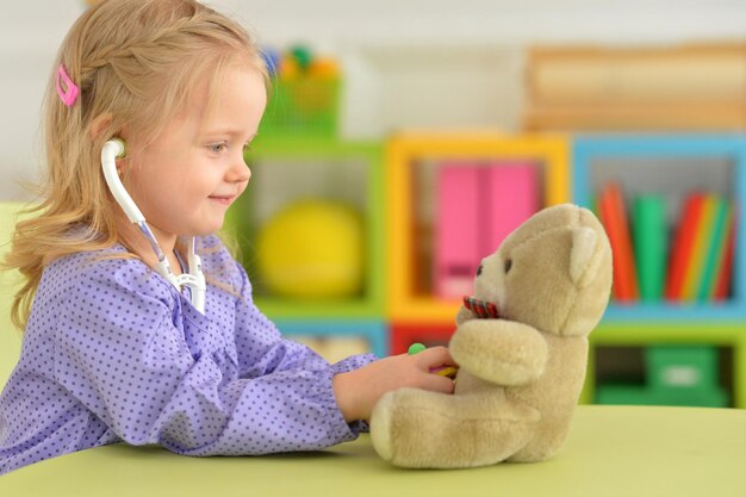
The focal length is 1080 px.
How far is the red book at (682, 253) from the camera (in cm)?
254.7
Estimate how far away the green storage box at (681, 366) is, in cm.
252.0
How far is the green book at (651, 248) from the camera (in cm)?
254.5
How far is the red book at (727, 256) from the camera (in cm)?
255.5
